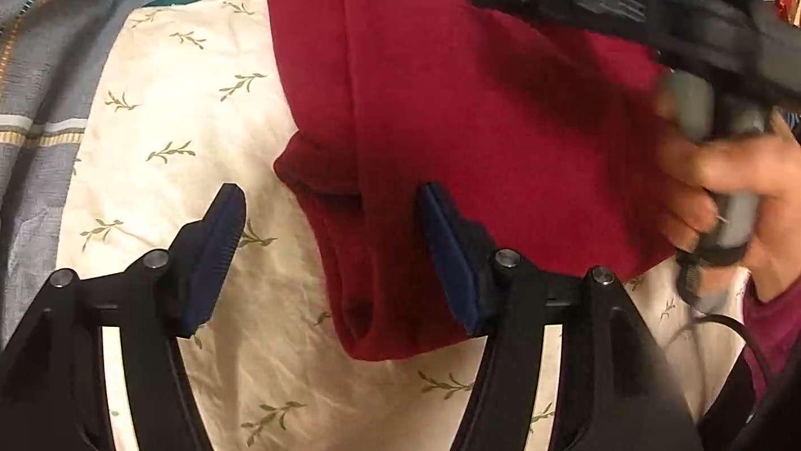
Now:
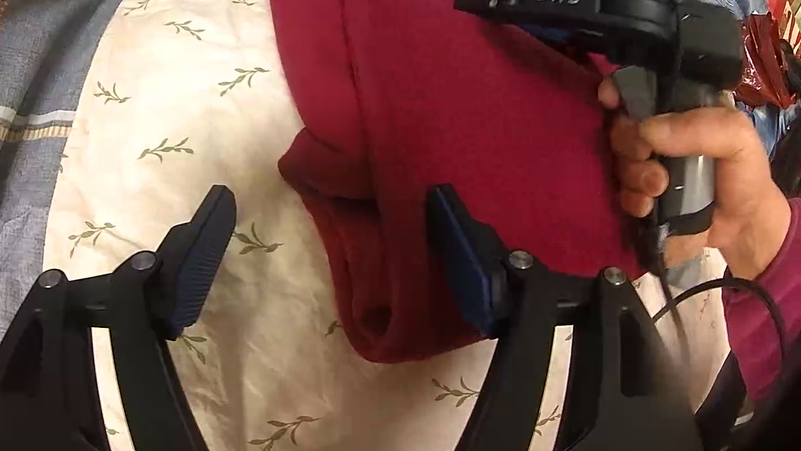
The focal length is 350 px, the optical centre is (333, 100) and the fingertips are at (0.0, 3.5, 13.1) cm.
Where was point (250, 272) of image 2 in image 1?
[245, 263]
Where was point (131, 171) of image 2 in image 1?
[138, 173]
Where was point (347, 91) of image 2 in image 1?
[341, 93]
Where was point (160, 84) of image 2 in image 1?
[165, 91]
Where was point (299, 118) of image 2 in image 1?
[294, 121]
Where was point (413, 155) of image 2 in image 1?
[403, 153]
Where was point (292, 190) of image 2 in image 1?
[286, 189]
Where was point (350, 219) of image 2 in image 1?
[340, 215]
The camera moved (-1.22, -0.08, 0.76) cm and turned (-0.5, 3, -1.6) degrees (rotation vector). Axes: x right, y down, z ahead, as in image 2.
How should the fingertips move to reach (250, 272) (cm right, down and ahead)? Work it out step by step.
In image 1: (245, 263)
Lens distortion: large, but it mostly cancels out here
Without the rotation = (245, 263) rotated by (0.5, -3, 1.6) degrees = (221, 259)
Disparity in x = 221 - 250 = -29 px
Pixels from centre = 221 - 333 = -112 px
Depth = (focal length * move right - pixels from centre * move ahead) / disparity = (350 * (-1.22) - (-112) * 0.76) / (-29) = (-427 - (-85.12)) / (-29) = -341.88 / (-29) = 11.8 cm
Right of the camera ≈ -3.1 cm
Down from the camera ≈ 6.5 cm
From the fingertips = (right, down, depth) - fingertips = (-3.1, 6.5, 11.8) - (0.0, 3.5, 13.1) = (-3.1, 3.0, -1.3) cm
Between the fingers? no
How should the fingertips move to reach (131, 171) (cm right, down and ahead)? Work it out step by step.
In image 1: (138, 173)
Lens distortion: large, but it mostly cancels out here
Without the rotation = (138, 173) rotated by (0.5, -3, 1.6) degrees = (112, 166)
Disparity in x = 112 - 131 = -19 px
Pixels from centre = 112 - 333 = -221 px
Depth = (focal length * move right - pixels from centre * move ahead) / disparity = (350 * (-1.22) - (-221) * 0.76) / (-19) = (-427 - (-167.96)) / (-19) = -259.04 / (-19) = 13.6 cm
Right of the camera ≈ -9.1 cm
Down from the camera ≈ 3.2 cm
From the fingertips = (right, down, depth) - fingertips = (-9.1, 3.2, 13.6) - (0.0, 3.5, 13.1) = (-9.1, -0.3, 0.5) cm
Between the fingers? no
